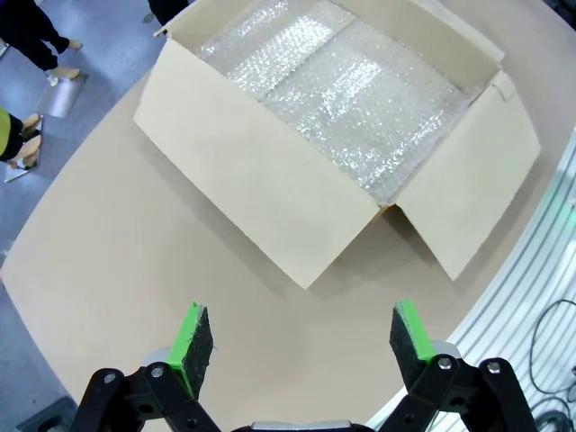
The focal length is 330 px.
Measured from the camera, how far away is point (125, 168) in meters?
0.440

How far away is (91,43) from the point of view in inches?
64.22

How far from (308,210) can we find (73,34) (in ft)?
7.950

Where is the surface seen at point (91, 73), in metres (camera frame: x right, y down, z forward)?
(-1.186, -0.893, 1.581)

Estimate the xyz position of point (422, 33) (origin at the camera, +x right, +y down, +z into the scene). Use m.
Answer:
(0.189, -0.263, 0.379)

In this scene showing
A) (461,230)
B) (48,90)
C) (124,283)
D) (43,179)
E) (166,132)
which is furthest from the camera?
(48,90)

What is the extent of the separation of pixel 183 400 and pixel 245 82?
0.432 m

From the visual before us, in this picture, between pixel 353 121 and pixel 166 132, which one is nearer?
pixel 166 132

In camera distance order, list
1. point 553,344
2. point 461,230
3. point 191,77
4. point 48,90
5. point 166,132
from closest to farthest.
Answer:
point 461,230 → point 191,77 → point 166,132 → point 553,344 → point 48,90

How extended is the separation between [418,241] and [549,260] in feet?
1.254

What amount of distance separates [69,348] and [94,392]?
455mm

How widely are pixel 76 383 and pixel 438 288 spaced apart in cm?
55.2

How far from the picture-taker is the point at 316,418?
0.367 meters

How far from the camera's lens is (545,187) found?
386 mm

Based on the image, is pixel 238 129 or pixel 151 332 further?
pixel 151 332

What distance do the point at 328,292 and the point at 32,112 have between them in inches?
89.03

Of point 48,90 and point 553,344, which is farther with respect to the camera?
point 48,90

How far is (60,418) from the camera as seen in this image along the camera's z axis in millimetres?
1102

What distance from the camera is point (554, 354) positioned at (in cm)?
47.0

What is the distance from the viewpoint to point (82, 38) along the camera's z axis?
5.429 ft

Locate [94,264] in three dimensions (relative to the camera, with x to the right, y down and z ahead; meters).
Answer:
(-0.284, 0.063, 0.421)

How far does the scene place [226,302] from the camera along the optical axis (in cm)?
39.9

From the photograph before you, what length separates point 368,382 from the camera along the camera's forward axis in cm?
36.9
